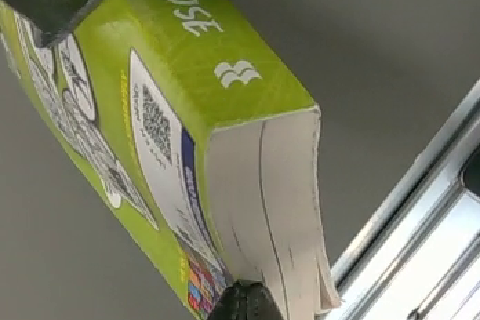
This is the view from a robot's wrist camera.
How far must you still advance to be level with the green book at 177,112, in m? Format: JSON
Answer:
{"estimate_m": 0.008}
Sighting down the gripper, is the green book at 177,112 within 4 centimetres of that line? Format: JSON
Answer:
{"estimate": false}
